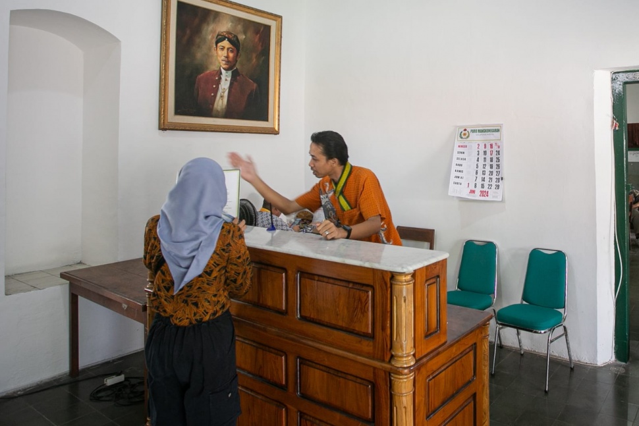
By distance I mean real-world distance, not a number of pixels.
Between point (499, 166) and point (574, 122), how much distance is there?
63 centimetres

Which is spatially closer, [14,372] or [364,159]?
[14,372]

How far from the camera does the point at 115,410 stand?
129 inches

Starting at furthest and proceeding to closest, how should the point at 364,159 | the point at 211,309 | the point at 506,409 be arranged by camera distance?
the point at 364,159 → the point at 506,409 → the point at 211,309

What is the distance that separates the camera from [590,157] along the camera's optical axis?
12.2ft

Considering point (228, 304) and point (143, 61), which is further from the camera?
point (143, 61)

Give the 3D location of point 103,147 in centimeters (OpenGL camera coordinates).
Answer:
(-174, 53, -408)

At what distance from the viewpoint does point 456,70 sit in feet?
14.1

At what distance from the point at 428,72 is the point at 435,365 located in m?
3.04

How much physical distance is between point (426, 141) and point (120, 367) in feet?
10.4

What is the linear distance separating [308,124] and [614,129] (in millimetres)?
2820

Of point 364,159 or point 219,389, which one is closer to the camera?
point 219,389

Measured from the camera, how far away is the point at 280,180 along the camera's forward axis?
519cm

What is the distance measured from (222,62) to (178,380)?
3.18 m

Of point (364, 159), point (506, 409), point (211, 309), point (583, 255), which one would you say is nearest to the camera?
point (211, 309)

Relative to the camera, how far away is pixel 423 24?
445 centimetres

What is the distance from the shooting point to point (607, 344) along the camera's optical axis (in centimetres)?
383

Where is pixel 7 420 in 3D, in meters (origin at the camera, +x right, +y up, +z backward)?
(-1.94, -1.29, -3.15)

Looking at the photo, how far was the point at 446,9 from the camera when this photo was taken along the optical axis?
4.32m

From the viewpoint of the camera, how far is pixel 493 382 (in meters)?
3.60

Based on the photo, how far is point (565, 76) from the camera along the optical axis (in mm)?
3777

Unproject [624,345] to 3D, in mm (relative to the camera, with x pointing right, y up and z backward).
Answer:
(2311, -1002, -3828)

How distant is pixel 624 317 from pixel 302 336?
2.89 metres
